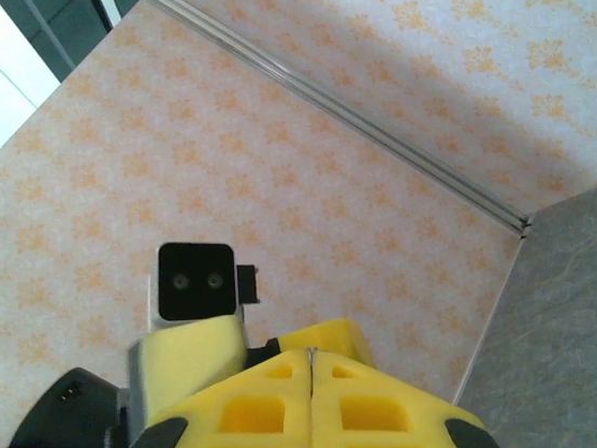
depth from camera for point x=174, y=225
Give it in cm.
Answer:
about 79.6cm
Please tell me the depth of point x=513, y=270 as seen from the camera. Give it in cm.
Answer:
about 76.0cm
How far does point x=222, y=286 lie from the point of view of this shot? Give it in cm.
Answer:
about 22.7cm
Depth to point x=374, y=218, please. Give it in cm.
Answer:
about 84.9cm
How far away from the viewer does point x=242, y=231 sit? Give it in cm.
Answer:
about 80.9cm
